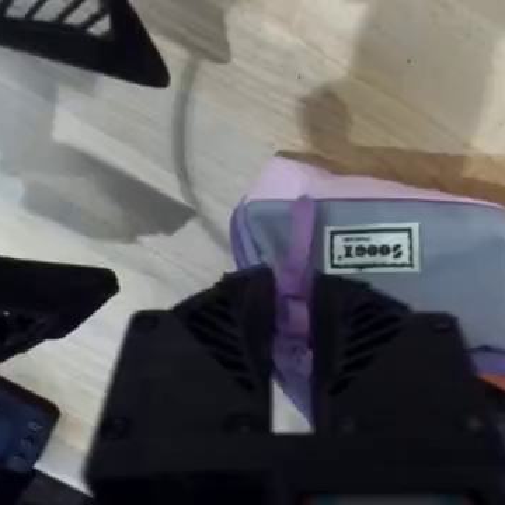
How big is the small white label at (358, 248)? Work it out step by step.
Real size ≈ 4.0 cm
Opposite edges: (324, 249), (418, 247)
Size in pixels = √((418 - 324)² + (249 - 247)²) = 94 px
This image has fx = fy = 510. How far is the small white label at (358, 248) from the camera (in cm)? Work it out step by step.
Depth = focal length · real size / size in pixels = 510 · 4.0 / 94 = 21.7 cm
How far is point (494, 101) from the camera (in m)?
0.229
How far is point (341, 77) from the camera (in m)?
0.234
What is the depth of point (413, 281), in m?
0.216
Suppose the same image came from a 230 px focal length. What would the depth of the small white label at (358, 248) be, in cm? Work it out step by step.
Depth = focal length · real size / size in pixels = 230 · 4.0 / 94 = 9.8 cm
